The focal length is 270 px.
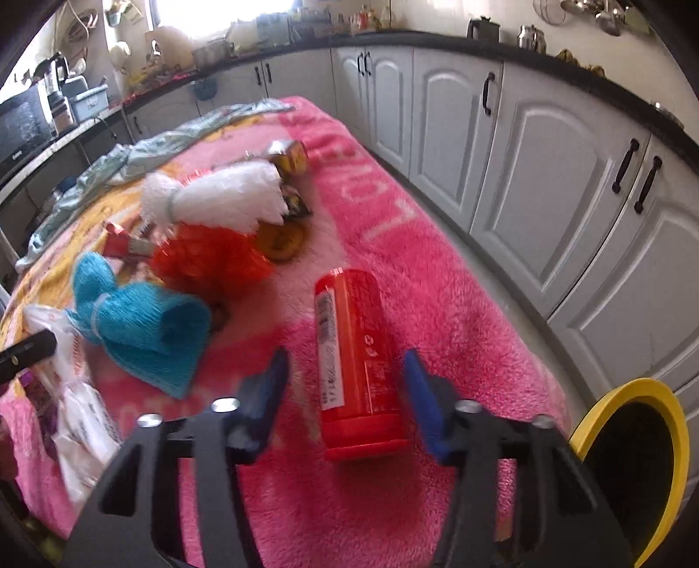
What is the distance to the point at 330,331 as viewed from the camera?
11.7cm

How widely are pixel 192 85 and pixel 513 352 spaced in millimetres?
1688

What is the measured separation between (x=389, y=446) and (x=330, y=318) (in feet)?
0.201

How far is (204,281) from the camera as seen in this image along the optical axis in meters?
0.134

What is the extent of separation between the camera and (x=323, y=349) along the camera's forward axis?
0.115 metres

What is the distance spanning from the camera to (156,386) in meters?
0.122

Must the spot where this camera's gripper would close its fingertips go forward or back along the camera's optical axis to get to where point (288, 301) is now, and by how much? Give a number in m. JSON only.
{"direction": "forward", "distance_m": 0.031}

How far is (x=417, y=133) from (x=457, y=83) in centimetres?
31.8

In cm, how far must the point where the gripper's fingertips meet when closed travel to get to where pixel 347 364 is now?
2.4

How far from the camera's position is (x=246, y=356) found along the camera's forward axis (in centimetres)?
13.8

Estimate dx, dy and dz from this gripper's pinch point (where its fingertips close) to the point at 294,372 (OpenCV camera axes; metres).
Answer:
(-0.028, 0.007, 0.002)

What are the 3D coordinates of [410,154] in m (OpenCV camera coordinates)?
(0.263, -0.554, 0.994)

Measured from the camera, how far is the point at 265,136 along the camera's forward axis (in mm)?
349

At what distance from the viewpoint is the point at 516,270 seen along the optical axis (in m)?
0.685

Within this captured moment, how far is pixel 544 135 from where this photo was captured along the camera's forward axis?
16.05 inches

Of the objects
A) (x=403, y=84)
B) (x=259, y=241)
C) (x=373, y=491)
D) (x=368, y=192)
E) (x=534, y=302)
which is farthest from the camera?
(x=403, y=84)

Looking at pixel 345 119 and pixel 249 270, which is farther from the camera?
pixel 345 119

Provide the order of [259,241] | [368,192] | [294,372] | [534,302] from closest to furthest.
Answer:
1. [294,372]
2. [259,241]
3. [368,192]
4. [534,302]

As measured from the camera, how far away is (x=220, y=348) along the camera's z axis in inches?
5.58

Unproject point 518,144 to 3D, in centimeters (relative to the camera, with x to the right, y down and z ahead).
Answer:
(42.7, -35.7, 49.3)

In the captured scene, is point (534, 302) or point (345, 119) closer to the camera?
point (534, 302)

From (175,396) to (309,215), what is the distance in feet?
0.530

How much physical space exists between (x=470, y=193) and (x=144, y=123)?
1.712 meters

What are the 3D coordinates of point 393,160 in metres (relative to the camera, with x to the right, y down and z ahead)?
(0.219, -0.600, 1.141)

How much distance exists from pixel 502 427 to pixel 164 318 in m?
0.155

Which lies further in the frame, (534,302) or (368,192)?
(534,302)

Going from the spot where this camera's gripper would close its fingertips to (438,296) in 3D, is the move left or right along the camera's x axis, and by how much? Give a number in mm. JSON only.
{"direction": "right", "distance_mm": 52}
